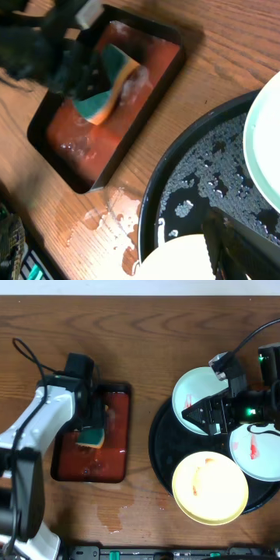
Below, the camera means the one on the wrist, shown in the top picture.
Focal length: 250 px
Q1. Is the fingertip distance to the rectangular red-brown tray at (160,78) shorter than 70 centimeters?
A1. Yep.

